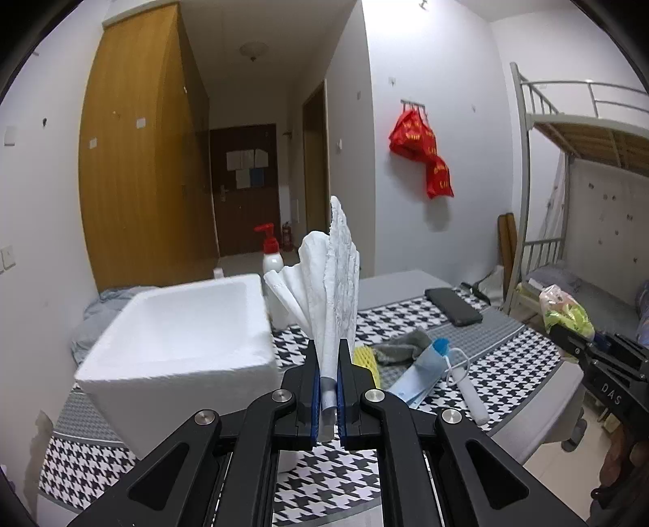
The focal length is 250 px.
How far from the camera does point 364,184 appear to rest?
1520 mm

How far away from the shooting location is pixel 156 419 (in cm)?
14.1

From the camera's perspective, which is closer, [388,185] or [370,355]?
[370,355]

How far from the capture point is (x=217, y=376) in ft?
0.464

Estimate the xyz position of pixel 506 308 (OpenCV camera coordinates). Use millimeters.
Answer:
(1136, 165, 1265)

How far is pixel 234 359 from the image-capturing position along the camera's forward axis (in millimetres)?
152

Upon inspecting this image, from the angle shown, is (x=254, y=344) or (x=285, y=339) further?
(x=285, y=339)

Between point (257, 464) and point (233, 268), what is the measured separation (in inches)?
134.65

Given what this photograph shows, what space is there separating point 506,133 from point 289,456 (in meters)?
2.718

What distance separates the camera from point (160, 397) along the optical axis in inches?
5.29

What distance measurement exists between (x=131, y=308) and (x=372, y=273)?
1.516 m

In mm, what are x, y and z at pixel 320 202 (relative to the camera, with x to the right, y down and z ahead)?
(-66, -916, 2778)

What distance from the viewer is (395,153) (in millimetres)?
1325

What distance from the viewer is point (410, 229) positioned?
156.8 centimetres

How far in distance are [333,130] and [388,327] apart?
1.907 metres

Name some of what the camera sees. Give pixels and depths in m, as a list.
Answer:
- white tube [473,399]: 0.268 m
- white foam box [183,332]: 0.282 m
- folded white cloth [331,279]: 0.118 m
- blue face mask [418,373]: 0.334 m
- grey cloth [400,346]: 0.359 m

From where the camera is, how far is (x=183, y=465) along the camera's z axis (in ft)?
0.136
